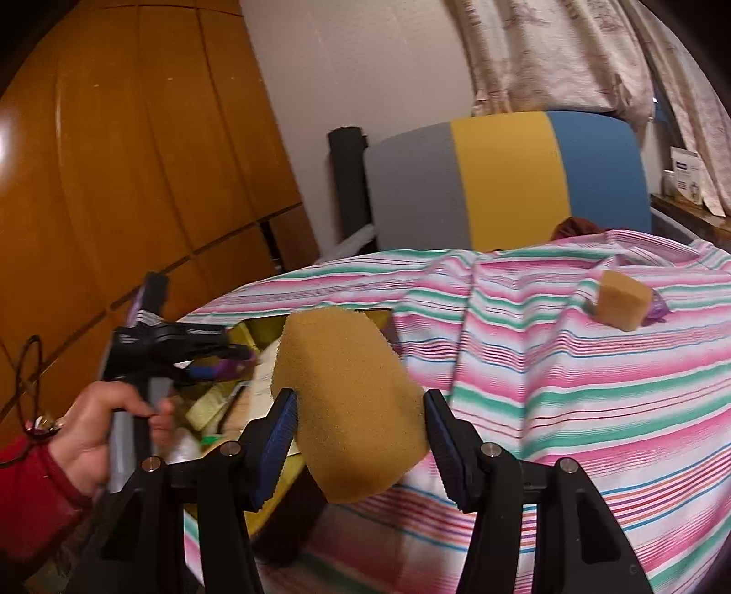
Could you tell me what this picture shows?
A gripper's black jaws are around a tan, sponge-like object above a bed with a striped cover, while a hand on the left holds another black gripper device near an open box of items.
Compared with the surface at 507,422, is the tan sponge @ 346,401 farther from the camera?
no
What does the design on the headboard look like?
It has broad vertical bands of grey, yellow and blue.
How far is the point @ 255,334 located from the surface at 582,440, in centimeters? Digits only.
44.3
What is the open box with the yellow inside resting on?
It is resting on the striped bed cover.
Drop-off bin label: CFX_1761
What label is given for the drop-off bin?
CFX_1761
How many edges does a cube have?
Twelve edges
